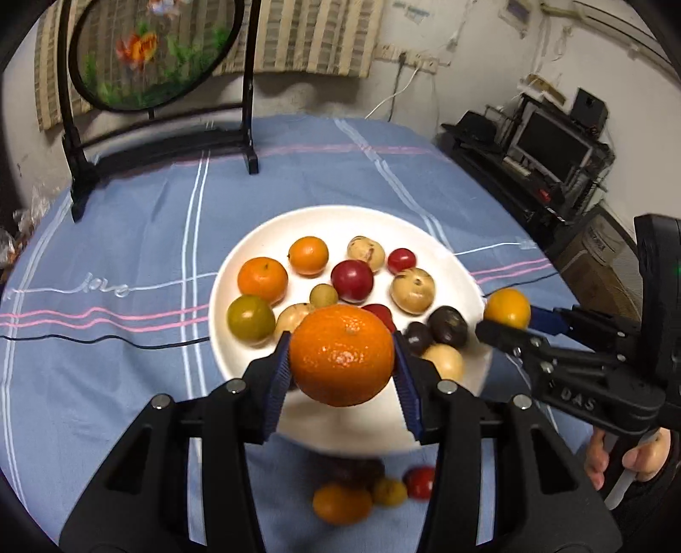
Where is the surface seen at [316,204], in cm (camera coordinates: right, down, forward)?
(-3.2, -8.9, 34.6)

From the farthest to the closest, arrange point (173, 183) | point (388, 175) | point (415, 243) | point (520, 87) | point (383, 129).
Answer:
1. point (520, 87)
2. point (383, 129)
3. point (388, 175)
4. point (173, 183)
5. point (415, 243)

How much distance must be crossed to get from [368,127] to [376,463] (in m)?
0.634

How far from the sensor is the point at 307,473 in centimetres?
14.6

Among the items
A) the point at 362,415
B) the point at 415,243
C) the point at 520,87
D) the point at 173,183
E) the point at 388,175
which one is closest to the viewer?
the point at 362,415

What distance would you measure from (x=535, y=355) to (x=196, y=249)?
0.318 m

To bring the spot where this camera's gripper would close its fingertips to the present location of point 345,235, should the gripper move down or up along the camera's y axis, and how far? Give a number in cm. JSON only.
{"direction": "up", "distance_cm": 7.5}

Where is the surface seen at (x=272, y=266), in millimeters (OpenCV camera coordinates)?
(-58, -3, 217)

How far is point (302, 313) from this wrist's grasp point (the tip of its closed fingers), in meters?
0.072

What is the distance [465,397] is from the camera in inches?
2.65

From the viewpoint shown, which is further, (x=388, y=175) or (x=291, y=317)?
(x=388, y=175)

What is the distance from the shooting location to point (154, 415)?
0.054 m

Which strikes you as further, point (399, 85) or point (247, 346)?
point (399, 85)

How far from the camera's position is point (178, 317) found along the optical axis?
209 mm

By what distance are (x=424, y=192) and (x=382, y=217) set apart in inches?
6.02

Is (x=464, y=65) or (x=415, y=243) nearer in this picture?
(x=415, y=243)

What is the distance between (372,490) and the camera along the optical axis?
131mm

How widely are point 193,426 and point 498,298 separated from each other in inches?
7.58

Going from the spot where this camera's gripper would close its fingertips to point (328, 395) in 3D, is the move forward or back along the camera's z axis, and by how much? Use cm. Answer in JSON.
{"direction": "back", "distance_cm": 3.5}

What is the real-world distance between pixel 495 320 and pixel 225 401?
167 mm

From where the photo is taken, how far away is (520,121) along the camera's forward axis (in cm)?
104.3

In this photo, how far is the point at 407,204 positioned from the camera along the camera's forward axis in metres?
0.373

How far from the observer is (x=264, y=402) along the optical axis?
0.231 ft

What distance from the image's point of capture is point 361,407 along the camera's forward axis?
185 millimetres

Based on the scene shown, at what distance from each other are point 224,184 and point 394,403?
0.370m

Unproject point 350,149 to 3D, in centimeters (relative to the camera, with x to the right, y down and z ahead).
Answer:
(1.9, -23.0, 46.3)

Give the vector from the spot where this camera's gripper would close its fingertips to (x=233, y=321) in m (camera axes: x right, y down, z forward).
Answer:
(-0.078, 0.003, 0.046)
